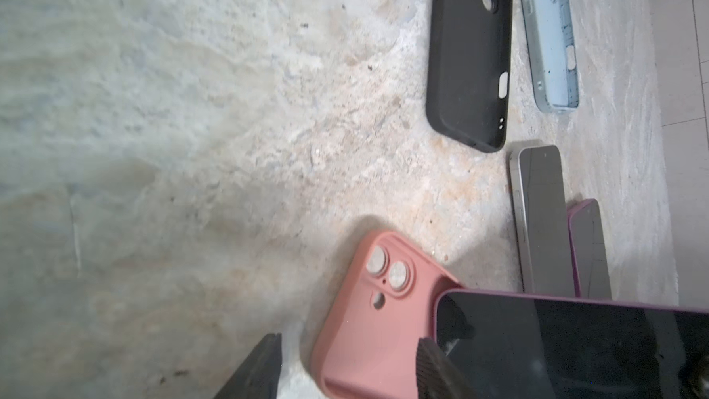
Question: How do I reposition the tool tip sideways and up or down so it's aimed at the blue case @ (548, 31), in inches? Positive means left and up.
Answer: [-8, 4]

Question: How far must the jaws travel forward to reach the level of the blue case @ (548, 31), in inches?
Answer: 9

